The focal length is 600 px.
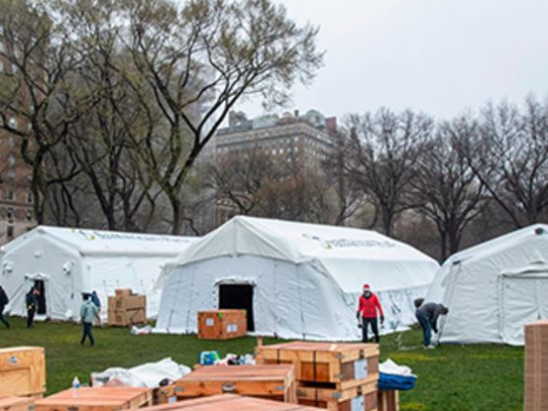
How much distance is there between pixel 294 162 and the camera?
5903 cm

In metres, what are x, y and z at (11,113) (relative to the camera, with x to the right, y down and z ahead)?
(-16.41, -5.74, 36.39)

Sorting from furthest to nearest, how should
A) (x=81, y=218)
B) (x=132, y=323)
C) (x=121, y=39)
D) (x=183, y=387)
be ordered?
1. (x=81, y=218)
2. (x=121, y=39)
3. (x=132, y=323)
4. (x=183, y=387)

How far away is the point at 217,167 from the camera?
185ft

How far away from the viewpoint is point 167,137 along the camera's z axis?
138 ft

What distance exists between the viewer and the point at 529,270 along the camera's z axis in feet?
59.1

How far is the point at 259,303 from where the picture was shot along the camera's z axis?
19.9 metres

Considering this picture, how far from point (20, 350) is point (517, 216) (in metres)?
47.5

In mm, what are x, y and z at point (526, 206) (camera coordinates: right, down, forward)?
(17110, 274, 44211)

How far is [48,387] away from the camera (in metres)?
10.2

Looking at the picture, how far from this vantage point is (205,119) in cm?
3435

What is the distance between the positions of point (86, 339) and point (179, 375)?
921cm

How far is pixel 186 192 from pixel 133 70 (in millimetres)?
18521

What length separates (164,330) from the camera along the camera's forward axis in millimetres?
20623

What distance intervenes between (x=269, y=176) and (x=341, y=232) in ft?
85.7

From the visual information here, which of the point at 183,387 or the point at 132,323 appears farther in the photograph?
the point at 132,323

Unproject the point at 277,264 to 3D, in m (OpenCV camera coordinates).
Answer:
(0.07, 1.99, 19.83)

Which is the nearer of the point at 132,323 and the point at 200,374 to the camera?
the point at 200,374

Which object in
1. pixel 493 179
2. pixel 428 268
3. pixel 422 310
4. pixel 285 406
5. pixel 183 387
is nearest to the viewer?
pixel 285 406

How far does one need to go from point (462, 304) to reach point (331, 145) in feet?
113

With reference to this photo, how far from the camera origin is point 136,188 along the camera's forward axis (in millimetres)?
58869

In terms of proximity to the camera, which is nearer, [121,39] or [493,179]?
[121,39]

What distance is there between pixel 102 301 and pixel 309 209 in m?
30.0
